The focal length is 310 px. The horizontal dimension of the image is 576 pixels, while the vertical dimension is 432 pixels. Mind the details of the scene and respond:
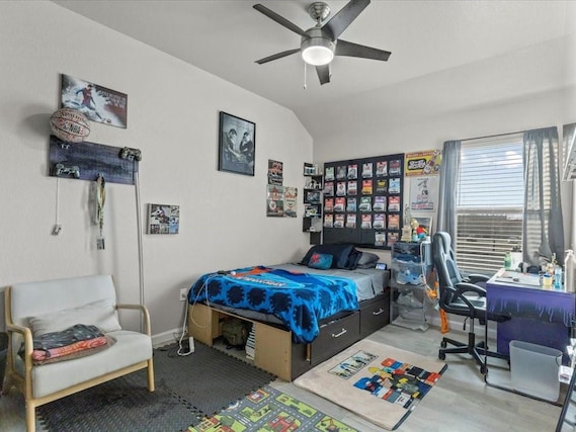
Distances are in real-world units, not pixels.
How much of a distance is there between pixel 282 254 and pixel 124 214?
222 centimetres

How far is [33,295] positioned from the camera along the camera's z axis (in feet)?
7.54

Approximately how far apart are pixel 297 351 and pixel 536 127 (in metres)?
3.29

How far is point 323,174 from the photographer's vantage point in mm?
4871

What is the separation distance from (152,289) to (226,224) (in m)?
1.10

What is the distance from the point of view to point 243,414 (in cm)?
201

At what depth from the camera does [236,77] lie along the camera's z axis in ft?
11.8

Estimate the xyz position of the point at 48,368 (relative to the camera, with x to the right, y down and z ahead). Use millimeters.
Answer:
(-1349, 861, 1791)

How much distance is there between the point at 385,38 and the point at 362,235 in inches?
99.9

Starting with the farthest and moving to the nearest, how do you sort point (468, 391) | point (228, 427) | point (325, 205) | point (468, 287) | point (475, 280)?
1. point (325, 205)
2. point (475, 280)
3. point (468, 287)
4. point (468, 391)
5. point (228, 427)

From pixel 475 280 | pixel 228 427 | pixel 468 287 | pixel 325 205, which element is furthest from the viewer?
pixel 325 205

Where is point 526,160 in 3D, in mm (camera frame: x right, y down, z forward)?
(2509, -586, 3123)

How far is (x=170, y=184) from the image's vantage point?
10.7 feet

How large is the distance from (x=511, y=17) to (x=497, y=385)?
2856mm

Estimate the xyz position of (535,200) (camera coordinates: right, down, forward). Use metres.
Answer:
(2.56, -0.16, 3.07)

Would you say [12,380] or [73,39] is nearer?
[12,380]

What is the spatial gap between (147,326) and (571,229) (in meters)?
3.91

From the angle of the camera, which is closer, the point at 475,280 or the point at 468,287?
the point at 468,287

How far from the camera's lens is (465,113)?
357cm

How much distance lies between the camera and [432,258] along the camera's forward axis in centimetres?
304

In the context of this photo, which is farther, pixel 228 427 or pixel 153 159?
pixel 153 159

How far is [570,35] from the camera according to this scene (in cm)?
244

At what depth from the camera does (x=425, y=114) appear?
12.5 ft
